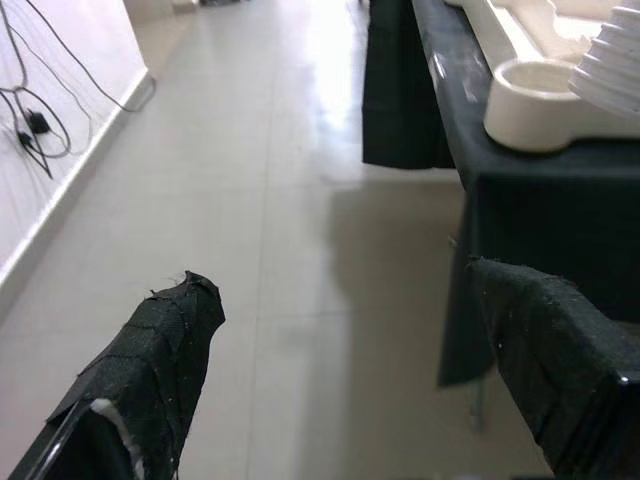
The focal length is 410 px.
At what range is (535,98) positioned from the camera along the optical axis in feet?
0.941

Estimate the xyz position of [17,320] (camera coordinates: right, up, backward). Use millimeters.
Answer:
(-790, -208, -1033)

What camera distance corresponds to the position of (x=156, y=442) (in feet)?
0.229

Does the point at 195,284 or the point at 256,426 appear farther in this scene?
the point at 256,426

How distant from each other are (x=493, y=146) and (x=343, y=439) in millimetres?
699

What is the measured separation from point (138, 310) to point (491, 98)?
321 millimetres

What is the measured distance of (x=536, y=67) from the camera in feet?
1.065

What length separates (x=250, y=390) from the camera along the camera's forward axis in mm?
886

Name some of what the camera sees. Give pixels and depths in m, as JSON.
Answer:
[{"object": "round open socket", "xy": [530, 101], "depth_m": 0.290}]

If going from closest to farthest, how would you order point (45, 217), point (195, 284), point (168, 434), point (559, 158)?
point (168, 434)
point (195, 284)
point (559, 158)
point (45, 217)

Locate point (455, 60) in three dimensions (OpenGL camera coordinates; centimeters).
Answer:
(14.3, 19.4, -43.3)

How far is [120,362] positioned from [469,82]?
412mm

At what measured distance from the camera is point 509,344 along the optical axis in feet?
0.279

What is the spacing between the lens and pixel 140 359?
0.067 meters

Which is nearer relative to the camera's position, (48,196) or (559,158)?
(559,158)

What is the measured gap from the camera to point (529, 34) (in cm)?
39.8

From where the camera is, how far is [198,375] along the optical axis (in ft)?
0.290

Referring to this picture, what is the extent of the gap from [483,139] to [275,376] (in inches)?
28.91
